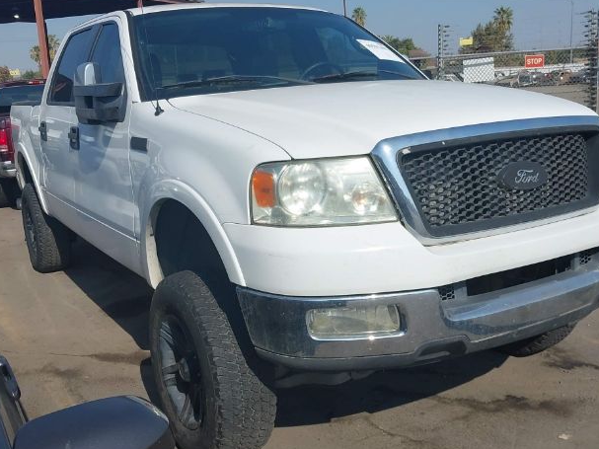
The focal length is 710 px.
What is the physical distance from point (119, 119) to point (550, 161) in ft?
6.99

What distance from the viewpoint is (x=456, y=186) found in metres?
2.70

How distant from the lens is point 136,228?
141 inches

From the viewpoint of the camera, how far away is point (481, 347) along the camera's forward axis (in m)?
2.70

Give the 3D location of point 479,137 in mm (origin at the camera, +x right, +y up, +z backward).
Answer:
(686, 332, -2725)

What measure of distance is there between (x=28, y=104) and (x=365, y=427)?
427 cm

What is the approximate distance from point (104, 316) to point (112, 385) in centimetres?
126

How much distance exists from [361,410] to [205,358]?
3.65 feet

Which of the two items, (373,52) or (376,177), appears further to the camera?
(373,52)

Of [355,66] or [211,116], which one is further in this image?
[355,66]

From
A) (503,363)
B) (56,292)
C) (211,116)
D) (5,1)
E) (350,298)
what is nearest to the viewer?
(350,298)

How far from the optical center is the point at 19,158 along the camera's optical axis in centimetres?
616

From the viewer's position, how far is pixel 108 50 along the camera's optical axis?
166 inches

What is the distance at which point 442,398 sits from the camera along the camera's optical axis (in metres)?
3.65

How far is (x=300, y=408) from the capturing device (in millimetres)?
3591

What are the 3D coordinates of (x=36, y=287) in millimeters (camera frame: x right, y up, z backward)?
(-2235, -536, -5944)

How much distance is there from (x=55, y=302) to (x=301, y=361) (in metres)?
3.52

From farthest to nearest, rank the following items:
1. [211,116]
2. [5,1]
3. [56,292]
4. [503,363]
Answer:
[5,1]
[56,292]
[503,363]
[211,116]

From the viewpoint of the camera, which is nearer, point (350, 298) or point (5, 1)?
point (350, 298)

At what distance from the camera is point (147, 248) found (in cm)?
349

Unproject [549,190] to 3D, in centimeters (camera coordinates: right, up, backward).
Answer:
(103, 14, -296)

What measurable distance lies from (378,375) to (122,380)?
4.69 feet

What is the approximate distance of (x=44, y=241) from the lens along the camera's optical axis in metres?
5.87
